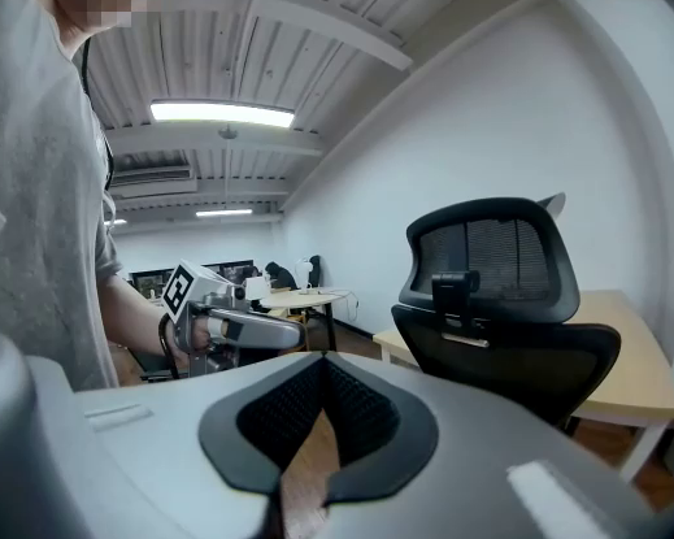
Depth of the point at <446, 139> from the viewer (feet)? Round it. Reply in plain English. The point at <446, 139> sits 4 feet from the camera.
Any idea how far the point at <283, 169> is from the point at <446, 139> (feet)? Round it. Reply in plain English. The straight-line distance between the point at <283, 169> and the point at <446, 139> is 10 feet.
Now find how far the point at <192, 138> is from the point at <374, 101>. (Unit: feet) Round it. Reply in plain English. distance from the point at <374, 101> to the point at <192, 138> is roughly 7 feet
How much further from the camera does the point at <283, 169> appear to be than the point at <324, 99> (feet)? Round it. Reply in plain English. Subtracting the depth of the point at <324, 99> from that of the point at <283, 169> gives 5 feet.
